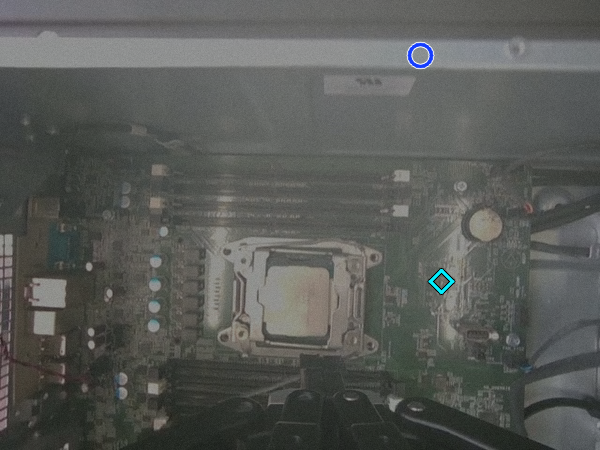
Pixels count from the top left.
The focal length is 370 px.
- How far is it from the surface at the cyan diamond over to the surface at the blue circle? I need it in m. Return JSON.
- {"answer_m": 0.175}
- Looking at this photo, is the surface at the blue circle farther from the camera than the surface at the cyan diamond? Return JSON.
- {"answer": false}
